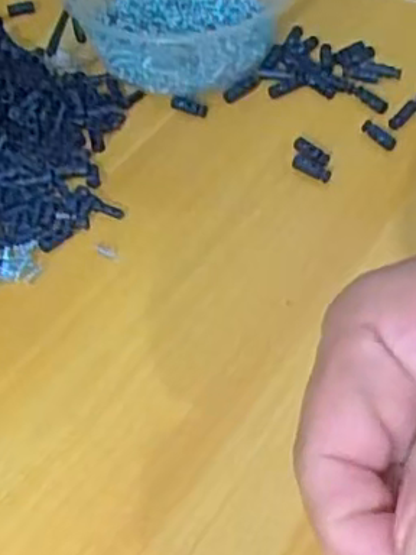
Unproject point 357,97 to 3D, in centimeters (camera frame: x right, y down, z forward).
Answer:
(9.1, -10.9, 51.8)

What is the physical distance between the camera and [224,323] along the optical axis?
412mm

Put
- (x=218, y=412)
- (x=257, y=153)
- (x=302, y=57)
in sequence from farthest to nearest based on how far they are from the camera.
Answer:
(x=302, y=57), (x=257, y=153), (x=218, y=412)

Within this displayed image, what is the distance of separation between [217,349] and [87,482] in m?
0.09

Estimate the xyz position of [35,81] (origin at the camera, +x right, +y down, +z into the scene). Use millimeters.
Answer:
(-102, -115, 519)

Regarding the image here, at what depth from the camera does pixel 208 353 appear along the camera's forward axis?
0.40 m

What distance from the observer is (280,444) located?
36.2cm

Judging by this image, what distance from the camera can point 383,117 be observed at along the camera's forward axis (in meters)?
0.50

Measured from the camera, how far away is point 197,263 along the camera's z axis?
0.44 m

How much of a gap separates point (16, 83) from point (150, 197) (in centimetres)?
11.5

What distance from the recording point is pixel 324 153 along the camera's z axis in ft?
1.57

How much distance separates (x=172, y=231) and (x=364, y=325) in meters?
0.26

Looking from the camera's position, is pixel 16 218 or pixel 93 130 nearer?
pixel 16 218

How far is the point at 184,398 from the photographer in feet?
1.27

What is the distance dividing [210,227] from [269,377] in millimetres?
105

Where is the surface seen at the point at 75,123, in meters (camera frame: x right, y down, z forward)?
(-0.076, -0.089, 0.505)

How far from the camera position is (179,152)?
0.49 metres

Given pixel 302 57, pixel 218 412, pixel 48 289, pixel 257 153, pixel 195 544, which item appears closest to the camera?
pixel 195 544

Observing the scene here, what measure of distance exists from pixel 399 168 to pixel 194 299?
0.15 m

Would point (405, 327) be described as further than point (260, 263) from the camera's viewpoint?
No

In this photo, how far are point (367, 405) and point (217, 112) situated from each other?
0.34 m

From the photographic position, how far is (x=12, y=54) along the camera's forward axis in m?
0.53
